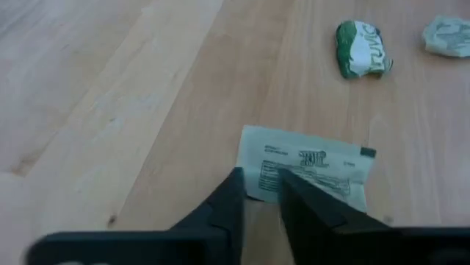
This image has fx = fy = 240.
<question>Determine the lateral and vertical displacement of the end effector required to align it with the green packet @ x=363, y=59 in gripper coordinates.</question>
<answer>59 millimetres to the right; 50 millimetres up.</answer>
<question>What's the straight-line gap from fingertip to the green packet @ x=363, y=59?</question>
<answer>Roughly 86 millimetres.</answer>
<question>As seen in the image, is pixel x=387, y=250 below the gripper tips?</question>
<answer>Yes.</answer>
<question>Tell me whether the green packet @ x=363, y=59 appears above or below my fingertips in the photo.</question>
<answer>Above.</answer>
